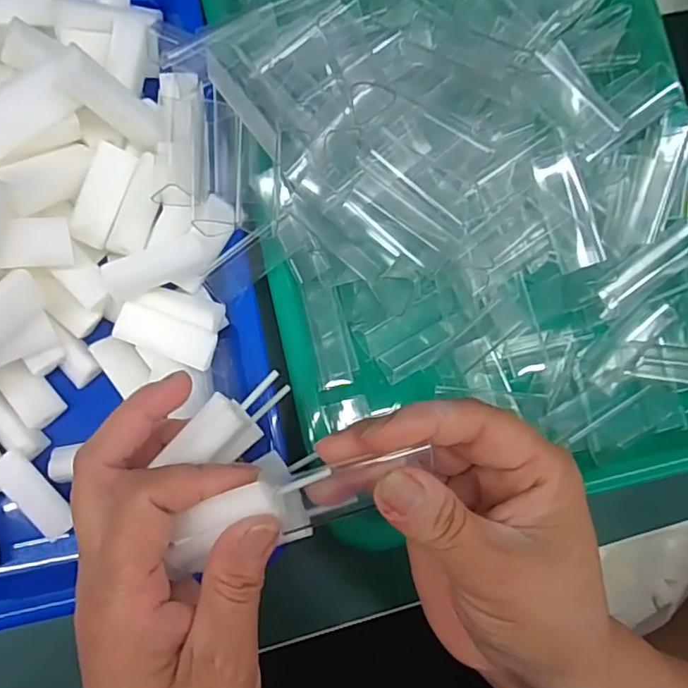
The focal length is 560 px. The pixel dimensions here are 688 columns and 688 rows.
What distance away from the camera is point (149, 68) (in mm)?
279

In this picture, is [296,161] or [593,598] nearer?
[593,598]

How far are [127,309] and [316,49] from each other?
143 mm

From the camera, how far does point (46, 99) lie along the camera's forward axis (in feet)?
0.770

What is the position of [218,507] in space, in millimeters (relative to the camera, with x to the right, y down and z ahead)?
(-41, 54, 172)

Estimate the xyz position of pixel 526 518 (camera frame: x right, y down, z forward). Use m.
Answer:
(0.061, 0.060, 0.187)

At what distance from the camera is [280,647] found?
0.840 ft

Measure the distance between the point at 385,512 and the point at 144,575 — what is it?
76 mm

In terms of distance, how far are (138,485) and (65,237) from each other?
0.440 feet

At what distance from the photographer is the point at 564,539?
18.8 cm

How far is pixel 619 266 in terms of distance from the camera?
1.024ft

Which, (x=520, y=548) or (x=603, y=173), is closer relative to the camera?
(x=520, y=548)

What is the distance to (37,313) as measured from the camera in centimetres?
24.3

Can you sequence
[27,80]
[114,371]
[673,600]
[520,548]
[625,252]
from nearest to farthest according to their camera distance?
[520,548] → [27,80] → [114,371] → [625,252] → [673,600]

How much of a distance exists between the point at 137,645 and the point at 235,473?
0.195 feet

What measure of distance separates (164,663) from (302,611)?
0.398 feet

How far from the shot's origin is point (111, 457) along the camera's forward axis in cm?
18.0

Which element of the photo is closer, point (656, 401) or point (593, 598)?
point (593, 598)

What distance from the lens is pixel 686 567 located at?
72.7cm

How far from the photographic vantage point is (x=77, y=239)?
0.253m

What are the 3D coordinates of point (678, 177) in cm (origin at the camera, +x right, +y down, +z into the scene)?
(17.2, -8.3, 31.9)

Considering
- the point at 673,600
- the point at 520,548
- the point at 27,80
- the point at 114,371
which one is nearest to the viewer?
the point at 520,548

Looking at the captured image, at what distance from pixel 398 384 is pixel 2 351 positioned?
19.6 cm
